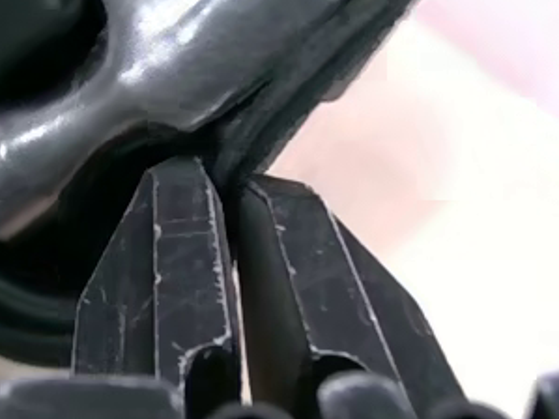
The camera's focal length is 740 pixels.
point (49, 356) distance to camera	12.5 centimeters
point (174, 363) z distance from camera	6.2 centimeters
closer to camera (point (217, 309) vs point (301, 12))	point (217, 309)
